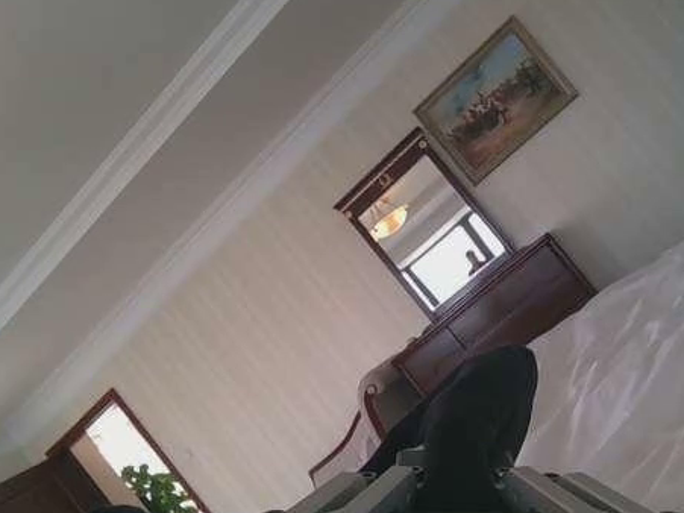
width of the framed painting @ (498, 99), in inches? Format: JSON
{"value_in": 31.2}
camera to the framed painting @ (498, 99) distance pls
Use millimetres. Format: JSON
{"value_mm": 3515}
